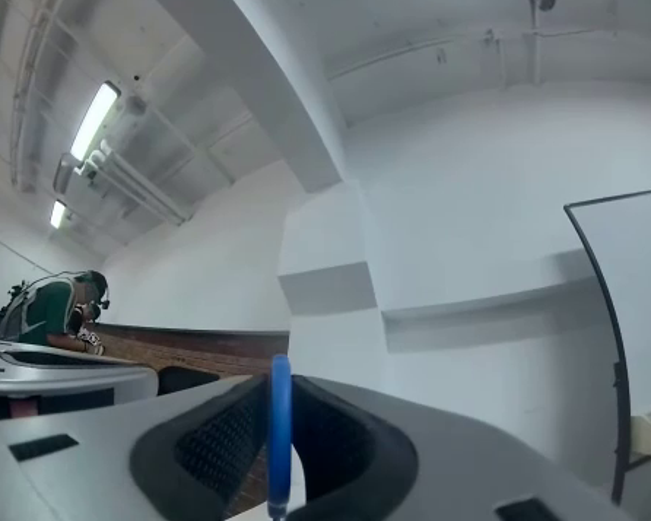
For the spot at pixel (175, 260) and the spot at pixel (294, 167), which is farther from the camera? the spot at pixel (175, 260)
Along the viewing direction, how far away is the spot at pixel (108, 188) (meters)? approximately 1.99 m
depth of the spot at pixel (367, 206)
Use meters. approximately 1.16 m
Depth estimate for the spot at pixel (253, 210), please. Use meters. approximately 1.77 m
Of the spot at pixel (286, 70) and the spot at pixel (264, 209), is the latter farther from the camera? yes
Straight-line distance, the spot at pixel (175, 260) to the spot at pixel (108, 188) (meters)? approximately 1.62 m
